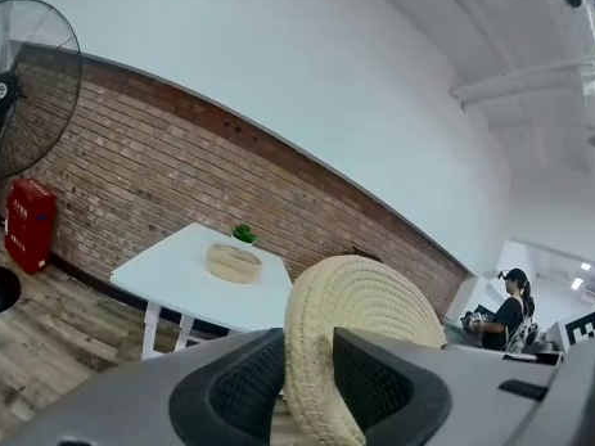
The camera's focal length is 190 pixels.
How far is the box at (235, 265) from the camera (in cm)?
68.6
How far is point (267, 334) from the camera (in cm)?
9.9
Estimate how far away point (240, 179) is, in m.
1.143
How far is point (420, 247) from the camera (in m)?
1.760
